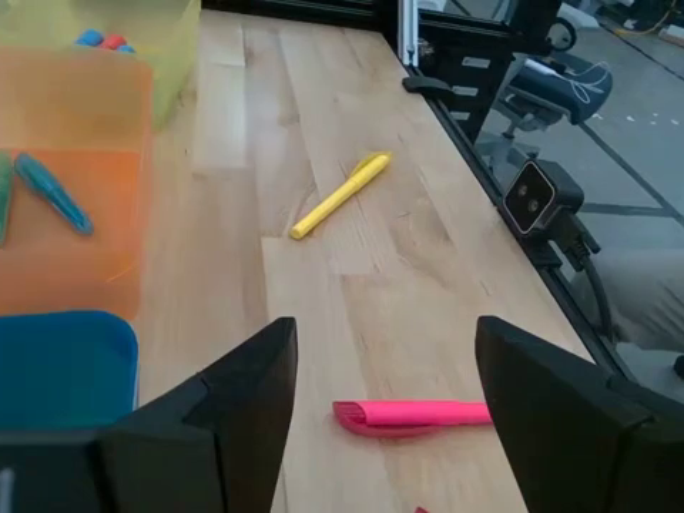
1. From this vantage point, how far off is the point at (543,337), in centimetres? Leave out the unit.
28.7
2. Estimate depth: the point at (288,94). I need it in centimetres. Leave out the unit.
46.3
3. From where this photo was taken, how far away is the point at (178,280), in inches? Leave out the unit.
10.5
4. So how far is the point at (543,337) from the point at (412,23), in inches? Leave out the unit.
18.3
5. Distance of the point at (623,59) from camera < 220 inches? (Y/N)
Y
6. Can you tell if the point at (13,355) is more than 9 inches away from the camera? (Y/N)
N
